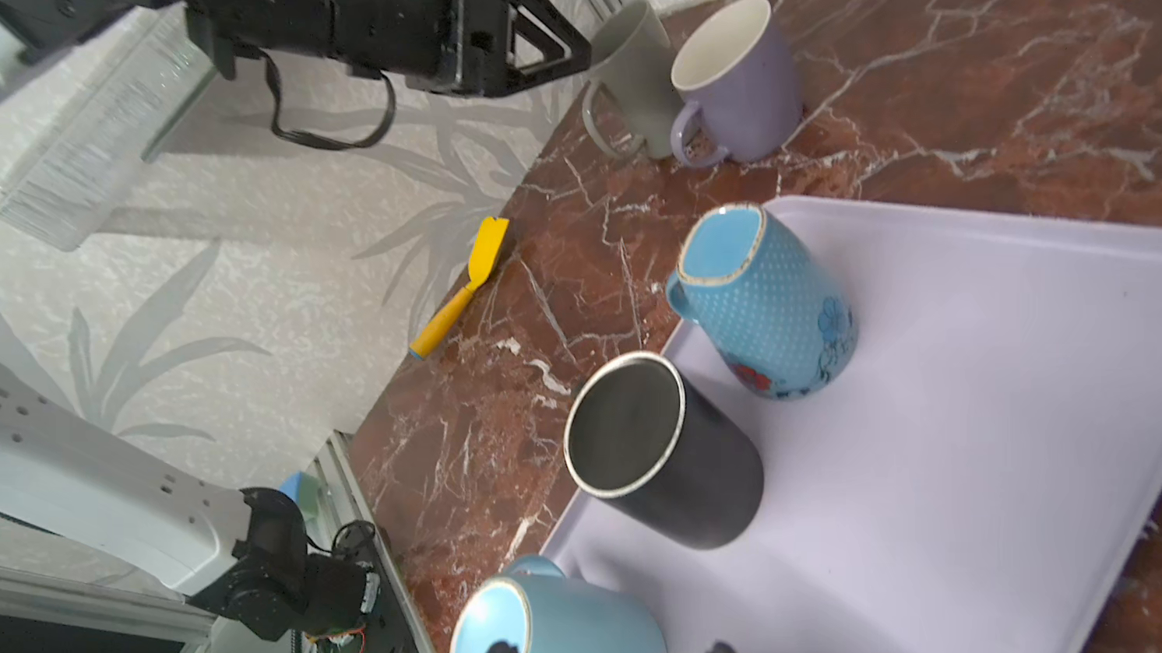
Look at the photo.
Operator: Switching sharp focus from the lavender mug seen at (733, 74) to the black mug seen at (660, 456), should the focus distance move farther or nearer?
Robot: nearer
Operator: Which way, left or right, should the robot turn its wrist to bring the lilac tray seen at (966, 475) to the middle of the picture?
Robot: right
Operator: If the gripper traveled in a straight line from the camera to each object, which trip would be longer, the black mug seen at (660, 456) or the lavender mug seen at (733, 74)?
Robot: the lavender mug
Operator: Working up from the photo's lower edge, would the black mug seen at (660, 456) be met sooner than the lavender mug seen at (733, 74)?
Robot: yes
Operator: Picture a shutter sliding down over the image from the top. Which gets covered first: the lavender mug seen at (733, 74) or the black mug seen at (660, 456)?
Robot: the lavender mug
